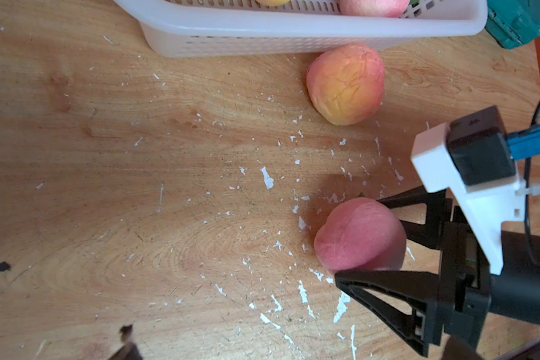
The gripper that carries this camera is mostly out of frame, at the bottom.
Would the gripper have to move left or right to meet the pink peach seen at (360, 236)?
Right

Tell me the along-axis distance from the gripper's tips to the orange-pink peach seen at (345, 84). (Unit: mm)
206 millimetres

How much approach distance remains between the fingertips and the pink peach seen at (360, 236)? (Unit: mm)
130 millimetres

Measure how far the orange-pink peach seen at (345, 84) sits above or below the gripper's centerline in the wrist view. (Unit: mm)
49 millimetres up

gripper has to go left to reach the orange-pink peach seen at (345, 84)? True or false?
False

